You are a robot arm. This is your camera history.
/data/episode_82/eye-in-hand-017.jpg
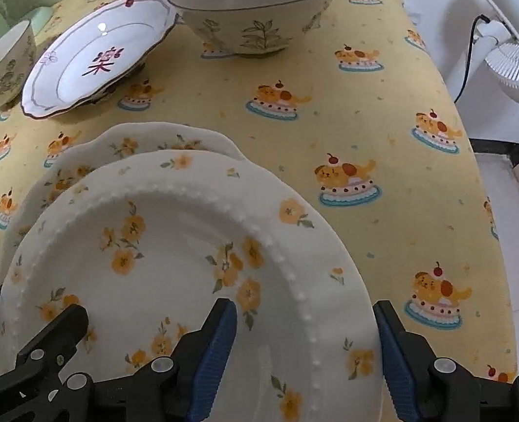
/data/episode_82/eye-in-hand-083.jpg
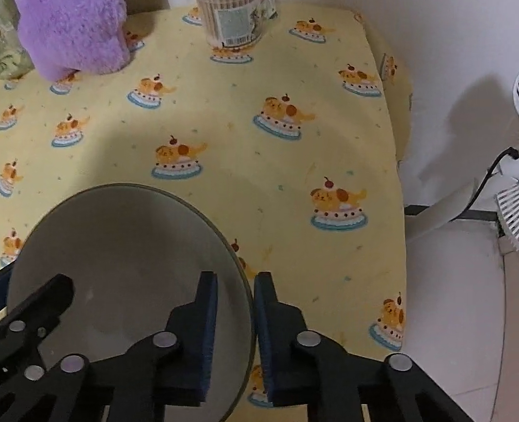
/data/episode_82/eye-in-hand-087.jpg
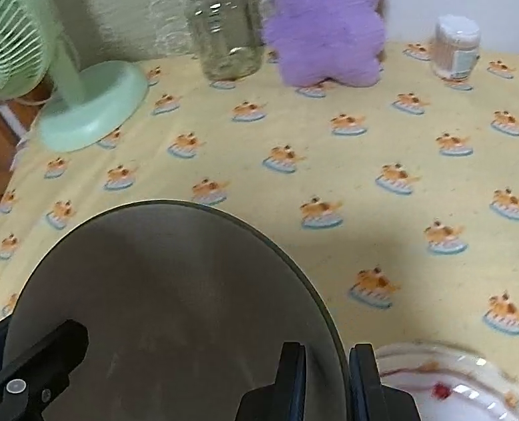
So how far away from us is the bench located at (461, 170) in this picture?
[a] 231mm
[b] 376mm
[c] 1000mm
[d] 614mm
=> [b] 376mm
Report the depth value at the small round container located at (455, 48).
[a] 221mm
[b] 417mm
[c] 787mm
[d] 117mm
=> [b] 417mm
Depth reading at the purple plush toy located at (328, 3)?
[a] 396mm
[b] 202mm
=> [a] 396mm
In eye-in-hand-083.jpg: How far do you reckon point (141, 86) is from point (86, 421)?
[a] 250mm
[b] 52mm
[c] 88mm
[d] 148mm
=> [a] 250mm
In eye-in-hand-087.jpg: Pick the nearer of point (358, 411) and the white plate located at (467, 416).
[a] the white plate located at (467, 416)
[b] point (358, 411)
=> [b] point (358, 411)
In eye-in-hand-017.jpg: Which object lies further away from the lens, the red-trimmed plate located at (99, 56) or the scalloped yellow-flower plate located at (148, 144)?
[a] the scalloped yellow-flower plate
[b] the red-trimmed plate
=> [b] the red-trimmed plate
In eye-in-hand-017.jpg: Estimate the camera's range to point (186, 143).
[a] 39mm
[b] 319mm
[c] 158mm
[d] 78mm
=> [c] 158mm
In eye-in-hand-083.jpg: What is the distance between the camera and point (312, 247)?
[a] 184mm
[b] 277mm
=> [a] 184mm
